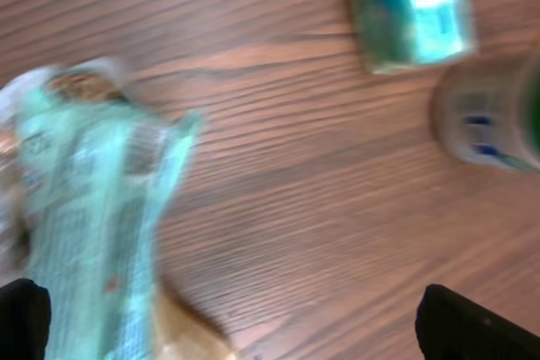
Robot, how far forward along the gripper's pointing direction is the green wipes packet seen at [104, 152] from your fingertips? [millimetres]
Roughly 73 millimetres.
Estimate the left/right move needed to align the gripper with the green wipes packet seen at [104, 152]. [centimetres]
5.0 centimetres to the left.
